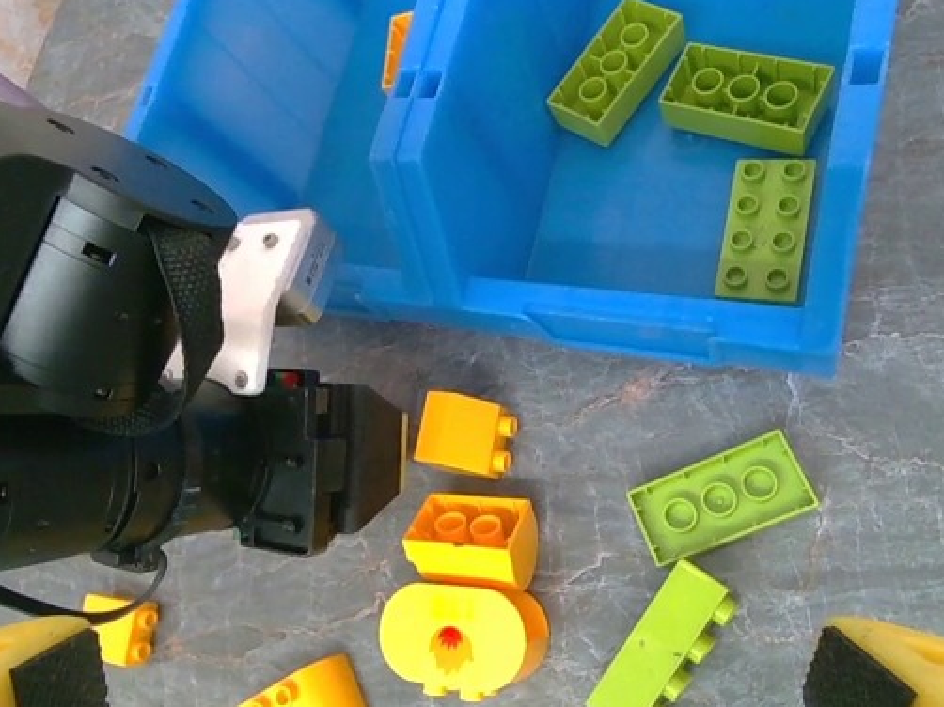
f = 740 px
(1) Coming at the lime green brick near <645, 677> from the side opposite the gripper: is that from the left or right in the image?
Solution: right
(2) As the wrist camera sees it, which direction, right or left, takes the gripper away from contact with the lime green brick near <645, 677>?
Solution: left
